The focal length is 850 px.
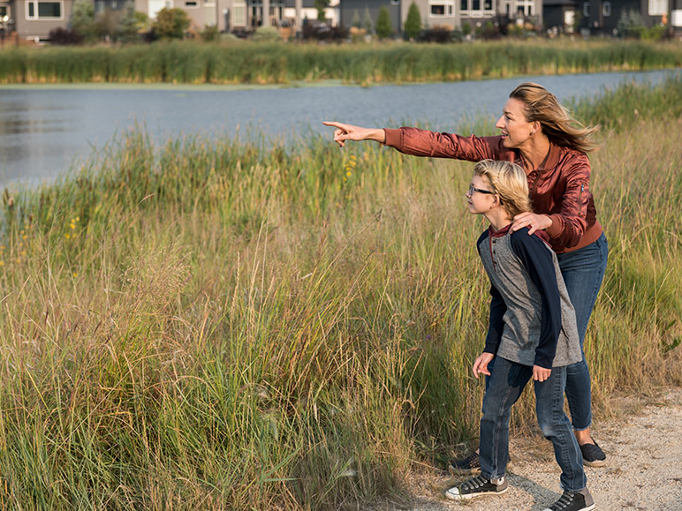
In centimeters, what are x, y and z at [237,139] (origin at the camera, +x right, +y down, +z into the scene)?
(-128, -143, 1047)

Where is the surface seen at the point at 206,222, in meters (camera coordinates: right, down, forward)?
(-1.20, -0.29, 7.53)

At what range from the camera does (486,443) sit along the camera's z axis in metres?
3.30

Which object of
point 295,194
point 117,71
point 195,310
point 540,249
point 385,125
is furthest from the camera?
point 117,71

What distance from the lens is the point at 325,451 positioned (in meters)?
3.43

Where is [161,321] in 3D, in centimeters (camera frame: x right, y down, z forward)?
(-78, 29, 367)

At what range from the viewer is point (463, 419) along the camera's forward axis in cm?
390

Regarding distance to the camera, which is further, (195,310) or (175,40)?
(175,40)

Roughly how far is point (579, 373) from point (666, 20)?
63.1 metres

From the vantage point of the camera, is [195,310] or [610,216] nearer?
[195,310]

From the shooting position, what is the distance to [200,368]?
11.8 feet

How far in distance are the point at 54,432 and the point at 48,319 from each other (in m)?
0.51

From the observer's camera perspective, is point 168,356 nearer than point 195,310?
Yes

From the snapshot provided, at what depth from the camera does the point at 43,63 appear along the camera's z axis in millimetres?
32879

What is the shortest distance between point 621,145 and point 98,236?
597cm

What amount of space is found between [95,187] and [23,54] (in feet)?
91.5

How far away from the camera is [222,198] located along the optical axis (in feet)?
27.0

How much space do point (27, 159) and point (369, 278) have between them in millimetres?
12555

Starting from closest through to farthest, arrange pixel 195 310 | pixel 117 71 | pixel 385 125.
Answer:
pixel 195 310 < pixel 385 125 < pixel 117 71

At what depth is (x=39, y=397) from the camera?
3313 mm

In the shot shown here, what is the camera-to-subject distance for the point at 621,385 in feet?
14.8

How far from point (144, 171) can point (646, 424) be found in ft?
21.7

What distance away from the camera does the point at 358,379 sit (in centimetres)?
370
